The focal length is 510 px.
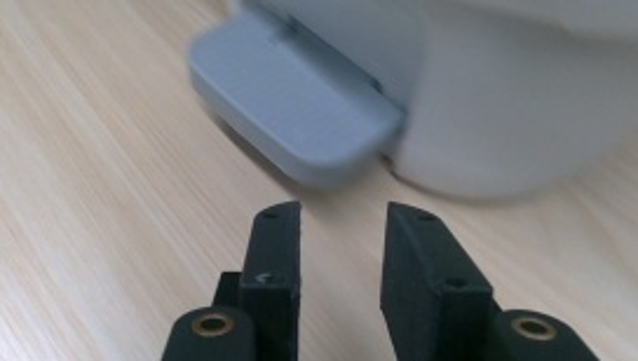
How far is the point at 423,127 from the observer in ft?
0.490

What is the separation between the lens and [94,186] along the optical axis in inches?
6.51

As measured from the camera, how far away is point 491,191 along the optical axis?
17.0 cm

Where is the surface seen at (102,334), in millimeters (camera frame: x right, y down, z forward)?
(-61, 43, 138)

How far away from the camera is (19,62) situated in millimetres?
193

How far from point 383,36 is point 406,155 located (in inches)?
1.49

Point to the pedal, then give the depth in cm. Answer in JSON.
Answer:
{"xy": [294, 94], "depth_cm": 15.6}

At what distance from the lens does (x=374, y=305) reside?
5.97 inches

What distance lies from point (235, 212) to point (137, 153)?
0.042 meters

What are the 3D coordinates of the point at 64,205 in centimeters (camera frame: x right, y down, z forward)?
(-8.2, 0.8, 16.0)

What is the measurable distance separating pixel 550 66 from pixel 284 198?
0.087 meters

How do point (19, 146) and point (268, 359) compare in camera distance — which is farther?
point (19, 146)

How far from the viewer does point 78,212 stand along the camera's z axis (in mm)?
159

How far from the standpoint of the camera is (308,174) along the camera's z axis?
0.147m

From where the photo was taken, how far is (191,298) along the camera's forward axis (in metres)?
0.147

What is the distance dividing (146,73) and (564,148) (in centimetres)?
14.8

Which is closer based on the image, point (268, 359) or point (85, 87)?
point (268, 359)

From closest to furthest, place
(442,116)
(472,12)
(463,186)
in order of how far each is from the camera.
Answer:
(472,12), (442,116), (463,186)
